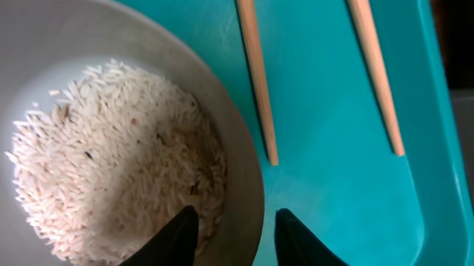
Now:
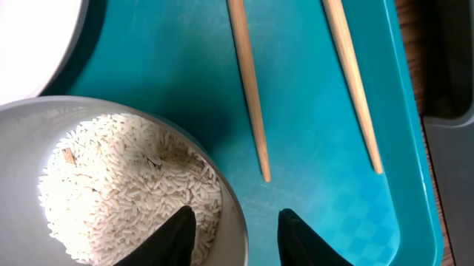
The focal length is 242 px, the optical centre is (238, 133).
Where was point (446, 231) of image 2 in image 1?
out of view
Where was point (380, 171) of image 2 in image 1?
[401, 154]
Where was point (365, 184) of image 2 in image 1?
[383, 169]
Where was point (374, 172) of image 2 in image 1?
[394, 155]
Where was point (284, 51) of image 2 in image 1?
[291, 14]
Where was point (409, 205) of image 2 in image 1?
[435, 193]
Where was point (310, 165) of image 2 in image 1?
[322, 147]
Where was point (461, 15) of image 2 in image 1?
out of view
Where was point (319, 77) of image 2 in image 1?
[331, 45]
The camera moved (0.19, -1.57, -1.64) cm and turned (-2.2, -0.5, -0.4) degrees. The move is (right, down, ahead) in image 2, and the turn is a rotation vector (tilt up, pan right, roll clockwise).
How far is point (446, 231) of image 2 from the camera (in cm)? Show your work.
Same point in image 1: out of view, so can't triangulate
Estimated depth ~ 15.8 cm
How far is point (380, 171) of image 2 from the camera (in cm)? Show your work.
Same point in image 1: (401, 154)
Lens distortion: small
With the camera's turn undone = (401, 154) rotated by (2.2, 0.5, 0.4) degrees = (404, 146)
Parallax in y = 146 - 171 = -25 px
Pixels from centre = 146 - 133 = 13 px
Depth = (focal length * move down - pixels from centre * move ahead) / parallax = (242 * (-1.57) - 13 * (-1.64)) / (-25) = (-379.94 - (-21.32)) / (-25) = -358.62 / (-25) = 14.3 cm
